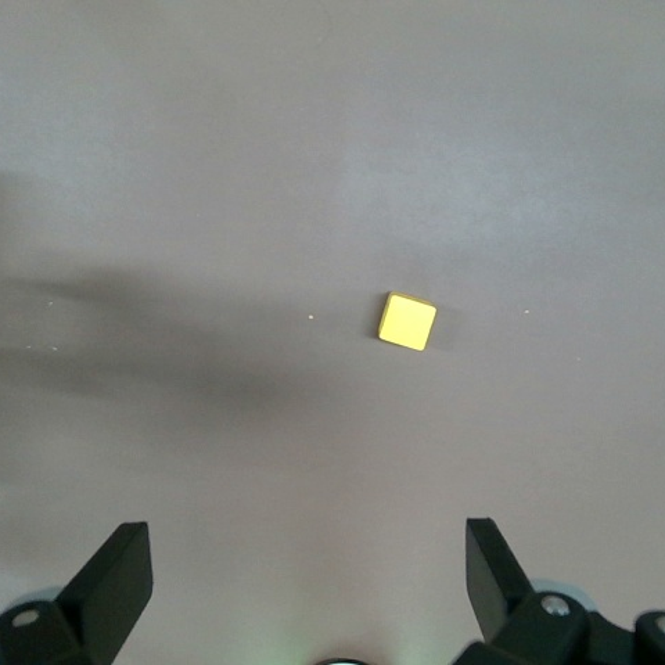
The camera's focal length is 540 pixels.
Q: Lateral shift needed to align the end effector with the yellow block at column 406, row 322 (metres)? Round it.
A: Probably 0.08 metres right.
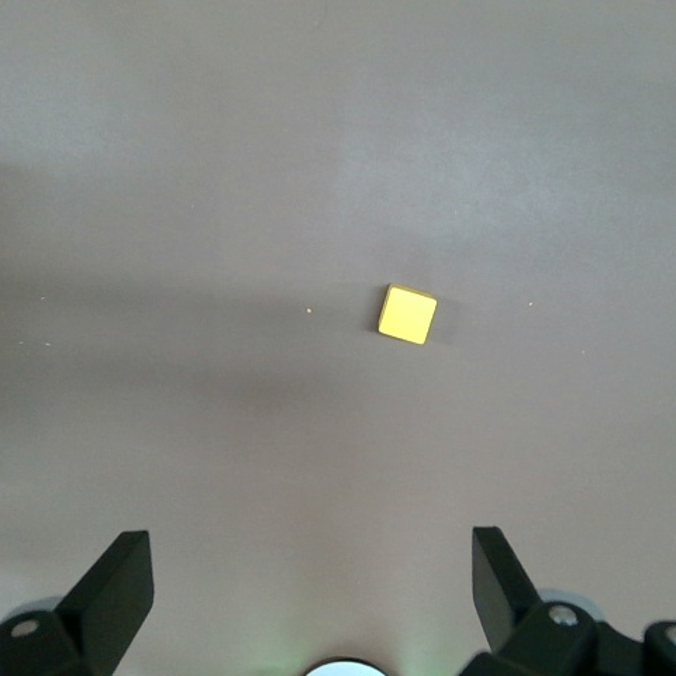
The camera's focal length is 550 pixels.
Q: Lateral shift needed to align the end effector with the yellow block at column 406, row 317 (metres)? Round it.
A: Probably 0.07 metres right.
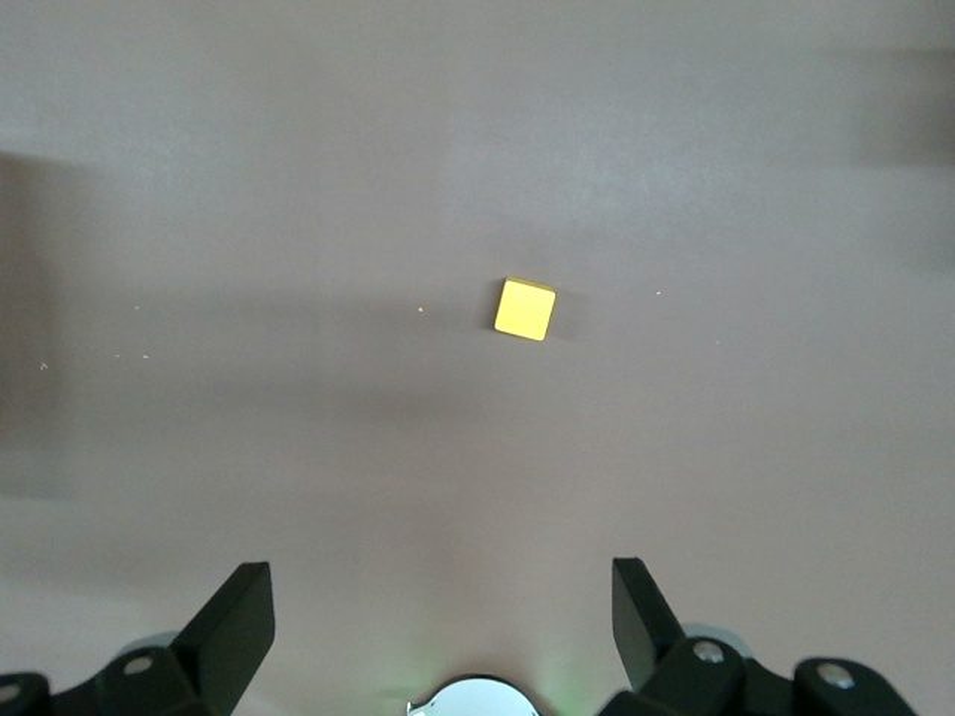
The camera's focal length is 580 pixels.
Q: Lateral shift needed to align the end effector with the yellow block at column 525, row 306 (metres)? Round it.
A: Probably 0.06 metres right.
